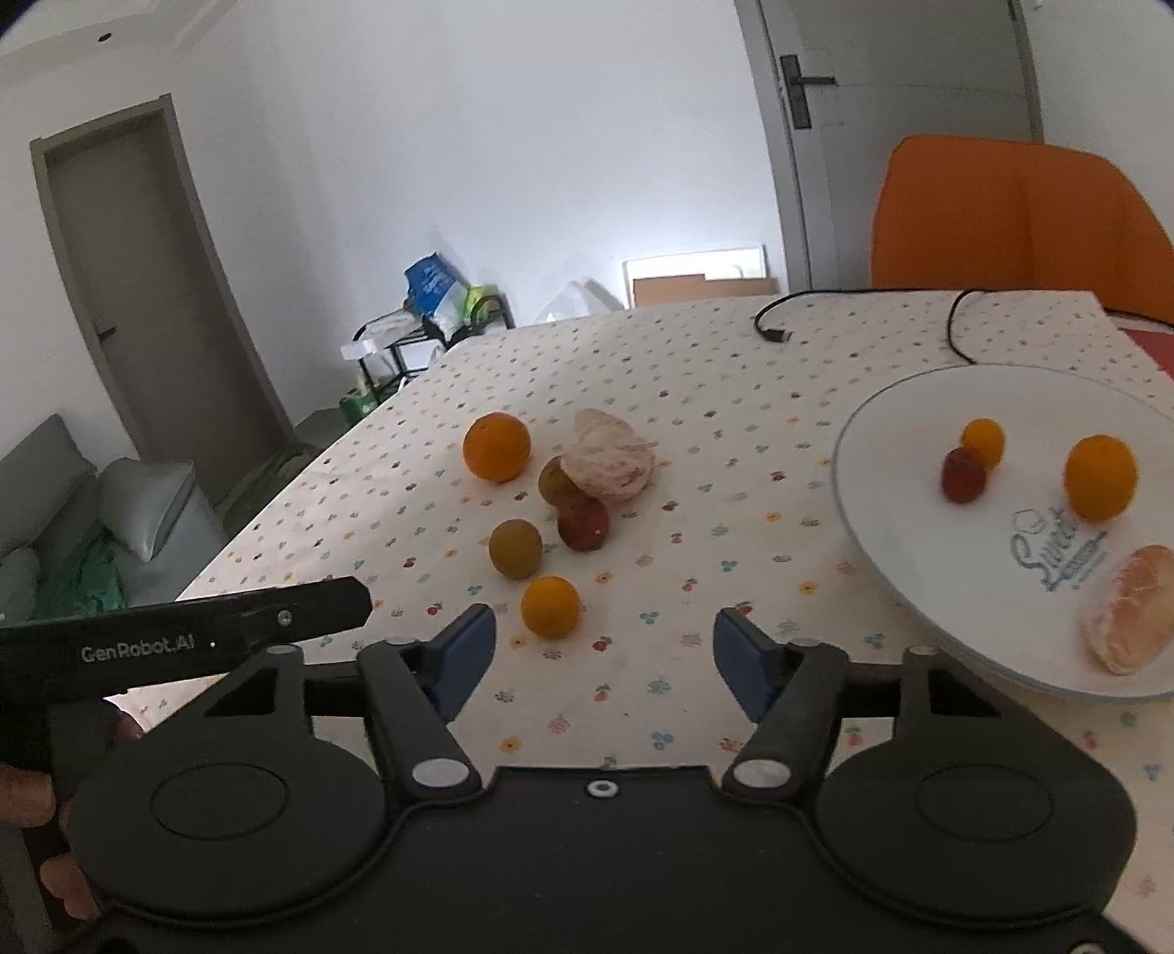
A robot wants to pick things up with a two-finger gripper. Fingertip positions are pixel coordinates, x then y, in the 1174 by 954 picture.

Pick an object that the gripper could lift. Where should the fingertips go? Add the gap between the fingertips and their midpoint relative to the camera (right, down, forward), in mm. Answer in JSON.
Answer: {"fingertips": [[513, 644], [597, 592]], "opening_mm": 41, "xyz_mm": [-20, 54, 222]}

